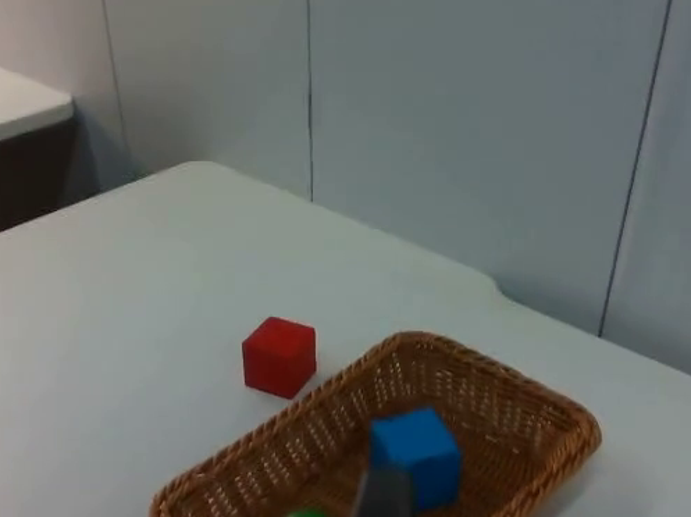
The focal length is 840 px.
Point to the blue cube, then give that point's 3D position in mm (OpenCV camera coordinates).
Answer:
[416,455], at (49, 137, 586)

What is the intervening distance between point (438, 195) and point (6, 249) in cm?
48.8

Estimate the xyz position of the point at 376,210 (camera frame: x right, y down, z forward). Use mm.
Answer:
(36, -57, 1008)

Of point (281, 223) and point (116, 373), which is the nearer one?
point (116, 373)

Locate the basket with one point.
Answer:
[223, 496]

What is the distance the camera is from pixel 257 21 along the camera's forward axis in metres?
1.01

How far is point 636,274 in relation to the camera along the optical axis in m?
0.81

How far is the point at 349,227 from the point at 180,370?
0.33 metres

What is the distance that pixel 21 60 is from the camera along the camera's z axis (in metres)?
1.40

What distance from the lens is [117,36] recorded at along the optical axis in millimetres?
1202

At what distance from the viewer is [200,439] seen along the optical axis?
694 mm

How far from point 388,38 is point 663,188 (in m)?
0.32

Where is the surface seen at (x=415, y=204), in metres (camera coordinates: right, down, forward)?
(0.079, -0.061, 0.963)

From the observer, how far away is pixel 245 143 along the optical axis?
1.12 m

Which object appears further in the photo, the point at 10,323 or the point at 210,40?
the point at 210,40

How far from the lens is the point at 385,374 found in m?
0.70

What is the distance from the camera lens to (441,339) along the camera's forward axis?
70.6 cm

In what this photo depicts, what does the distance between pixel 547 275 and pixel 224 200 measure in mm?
426
